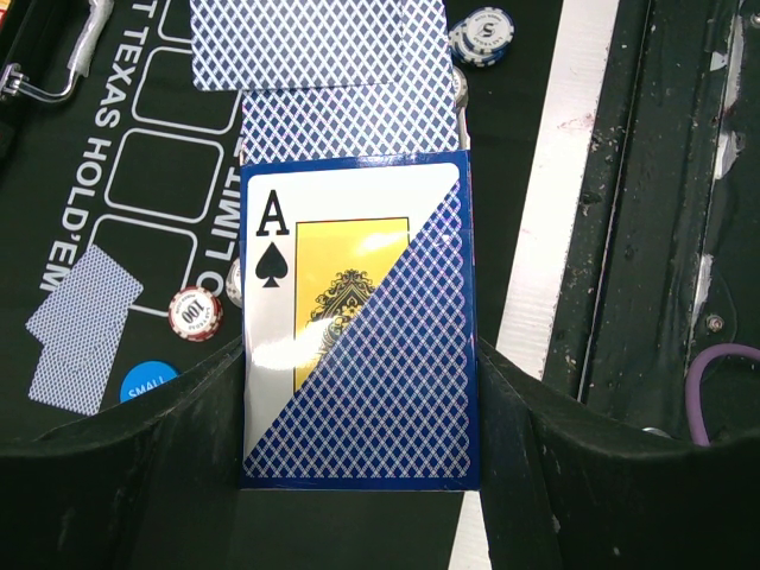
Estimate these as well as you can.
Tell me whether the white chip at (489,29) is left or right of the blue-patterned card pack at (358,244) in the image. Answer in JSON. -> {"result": "right"}
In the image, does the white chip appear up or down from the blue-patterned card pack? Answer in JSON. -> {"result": "up"}
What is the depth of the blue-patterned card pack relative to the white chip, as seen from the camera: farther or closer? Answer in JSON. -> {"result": "closer"}
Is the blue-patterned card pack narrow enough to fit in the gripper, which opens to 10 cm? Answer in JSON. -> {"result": true}
